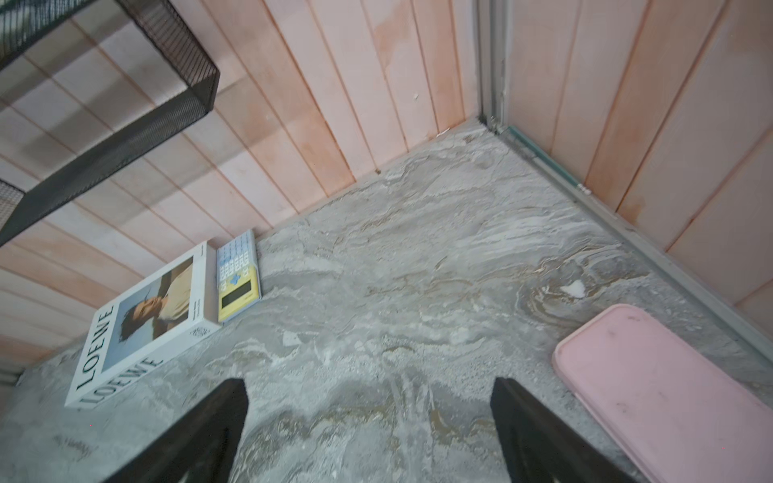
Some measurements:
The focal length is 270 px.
<question>Work out how far left or right the pink tray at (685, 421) is from the claw. Measure in m. Just the number. Use signs: + is right.</question>
<answer>+0.236</answer>
<question>how far are the fingertips from the yellow calculator? Measure in m. Just the number.</question>
<answer>0.439</answer>
<question>From the fingertips, how far forward (along the gripper axis) is the pink tray? Measure in m. Just the number.</question>
<answer>0.064</answer>
<question>For the hand to aim right at the pink tray, up or down according to its camera?</question>
<answer>down</answer>
